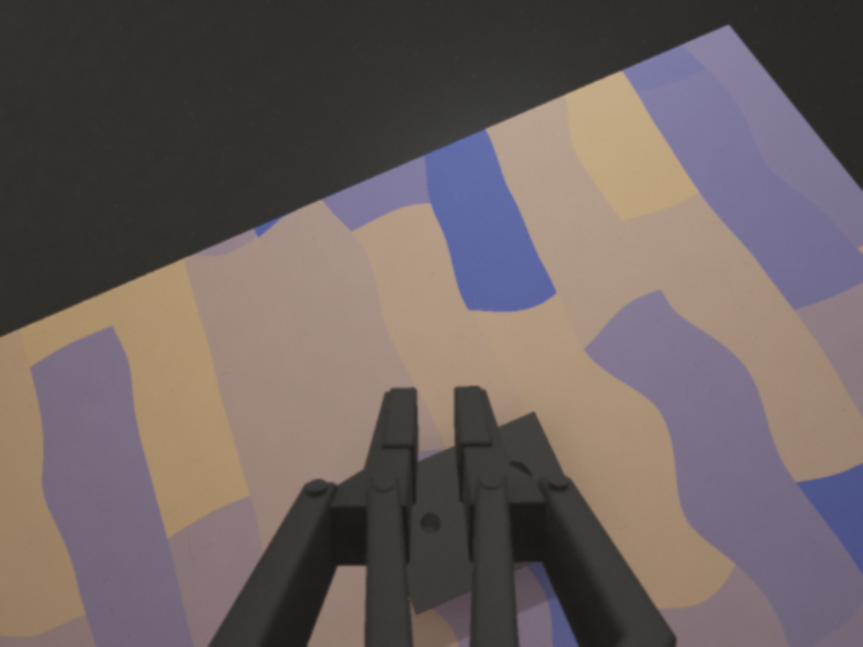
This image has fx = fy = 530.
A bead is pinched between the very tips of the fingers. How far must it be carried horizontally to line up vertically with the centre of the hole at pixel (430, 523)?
0.042 m
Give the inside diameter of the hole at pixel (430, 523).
0.010 m
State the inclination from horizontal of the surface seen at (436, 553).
0°
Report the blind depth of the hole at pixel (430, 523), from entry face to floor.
0.004 m
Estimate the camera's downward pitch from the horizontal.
73°
